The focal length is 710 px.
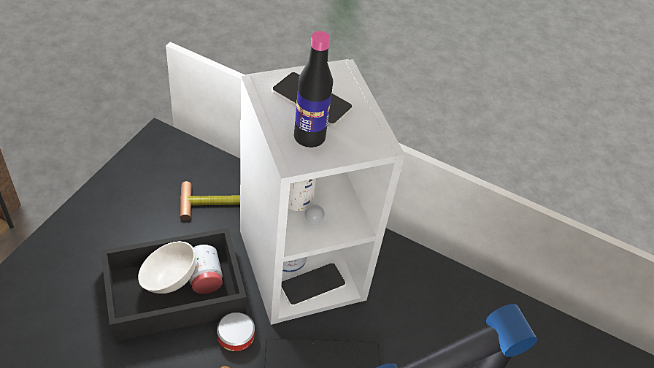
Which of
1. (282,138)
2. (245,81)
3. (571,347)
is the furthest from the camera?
(571,347)

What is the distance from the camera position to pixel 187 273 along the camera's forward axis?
1581 mm

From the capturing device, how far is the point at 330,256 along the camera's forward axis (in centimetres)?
177.1

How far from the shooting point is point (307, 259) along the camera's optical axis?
5.770 ft

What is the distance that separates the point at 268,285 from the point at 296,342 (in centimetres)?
14.4

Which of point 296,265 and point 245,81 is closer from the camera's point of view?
point 245,81

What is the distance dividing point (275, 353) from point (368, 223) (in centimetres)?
35.6

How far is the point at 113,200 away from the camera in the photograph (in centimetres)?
184.1

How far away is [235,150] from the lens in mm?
2127

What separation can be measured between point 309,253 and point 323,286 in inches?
9.79

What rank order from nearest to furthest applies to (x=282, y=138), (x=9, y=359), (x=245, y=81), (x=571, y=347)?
(x=282, y=138), (x=245, y=81), (x=9, y=359), (x=571, y=347)

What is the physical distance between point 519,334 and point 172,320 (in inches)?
33.74

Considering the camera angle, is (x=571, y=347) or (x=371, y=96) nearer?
(x=371, y=96)

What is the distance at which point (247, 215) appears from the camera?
1669 millimetres

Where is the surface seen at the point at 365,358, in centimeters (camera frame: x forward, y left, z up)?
(158.4, -8.5, -38.8)

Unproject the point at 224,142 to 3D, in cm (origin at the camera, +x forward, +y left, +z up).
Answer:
(212.9, 30.7, 12.3)

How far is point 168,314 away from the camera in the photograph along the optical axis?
1.568 metres

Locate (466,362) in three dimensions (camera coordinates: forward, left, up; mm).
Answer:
(1044, -205, -262)

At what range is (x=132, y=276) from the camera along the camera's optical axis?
169.7cm

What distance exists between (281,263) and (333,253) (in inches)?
12.92

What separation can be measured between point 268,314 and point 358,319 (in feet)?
0.701

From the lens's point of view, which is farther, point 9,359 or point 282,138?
point 9,359

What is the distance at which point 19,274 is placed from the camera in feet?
5.490
